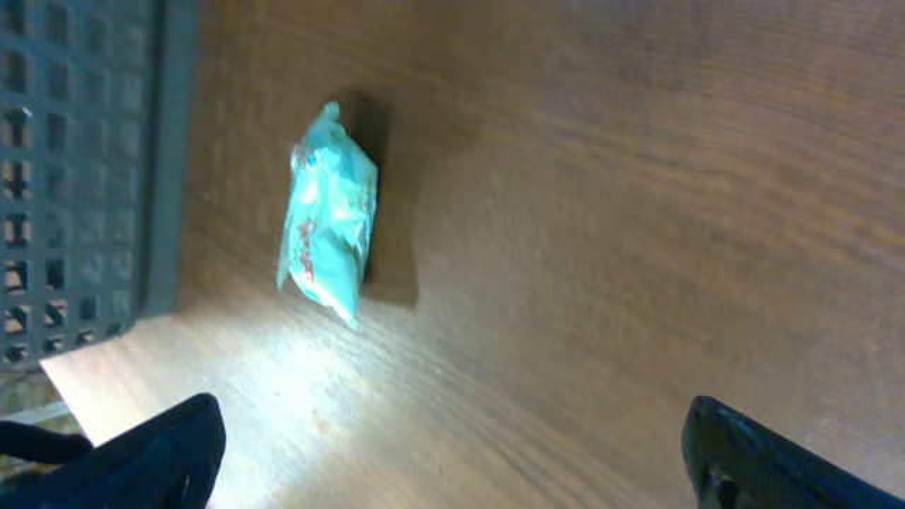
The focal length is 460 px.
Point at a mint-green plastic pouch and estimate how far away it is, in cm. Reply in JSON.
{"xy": [328, 226], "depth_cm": 27.2}
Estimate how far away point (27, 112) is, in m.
0.309
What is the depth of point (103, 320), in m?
0.395
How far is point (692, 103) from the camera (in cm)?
19.1
